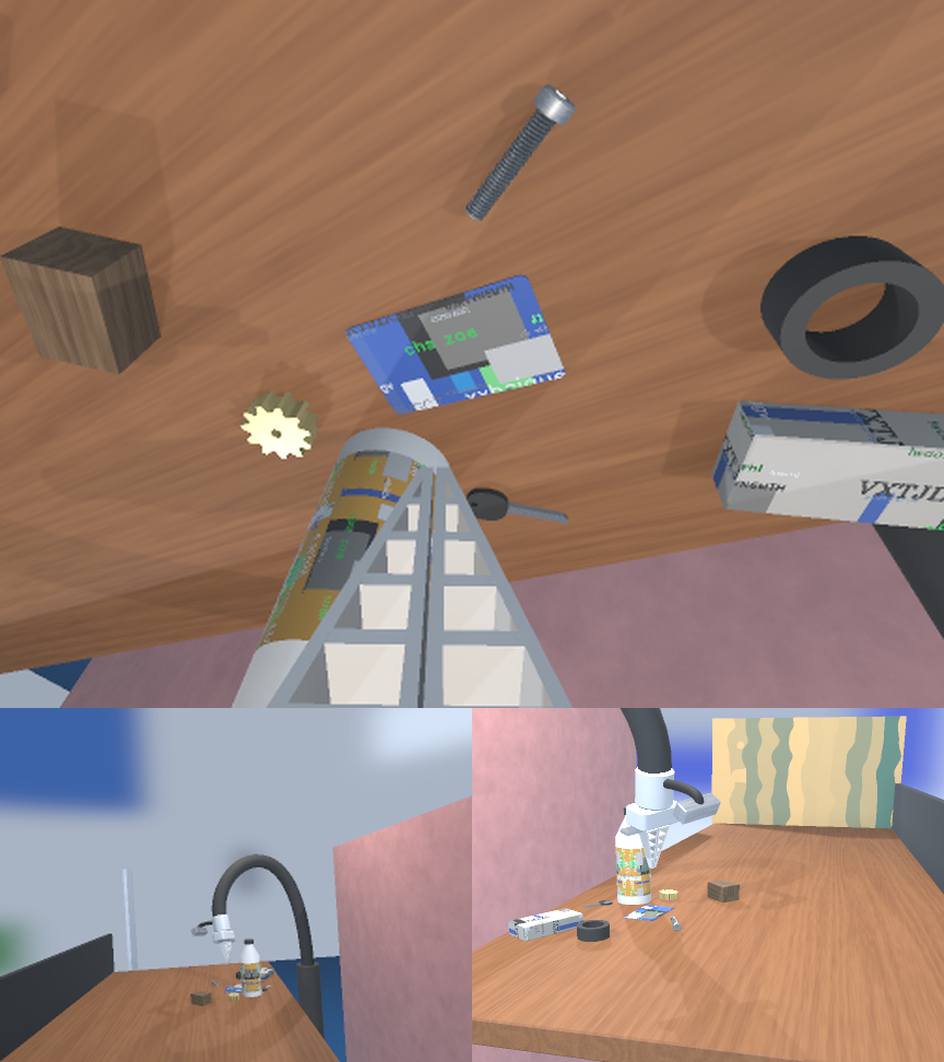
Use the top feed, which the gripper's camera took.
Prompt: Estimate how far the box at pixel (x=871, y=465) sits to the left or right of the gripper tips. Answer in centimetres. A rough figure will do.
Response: Right: 17 centimetres.

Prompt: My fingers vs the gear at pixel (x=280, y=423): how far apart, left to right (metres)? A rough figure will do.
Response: Left: 0.08 metres.

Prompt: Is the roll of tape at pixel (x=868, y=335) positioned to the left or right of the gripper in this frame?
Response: Right.

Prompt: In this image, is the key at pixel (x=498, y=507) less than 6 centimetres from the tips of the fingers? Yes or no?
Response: No.

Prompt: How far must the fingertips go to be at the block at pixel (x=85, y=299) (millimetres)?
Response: 160 millimetres.

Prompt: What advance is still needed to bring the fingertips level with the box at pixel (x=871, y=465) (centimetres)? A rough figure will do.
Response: 4 centimetres.

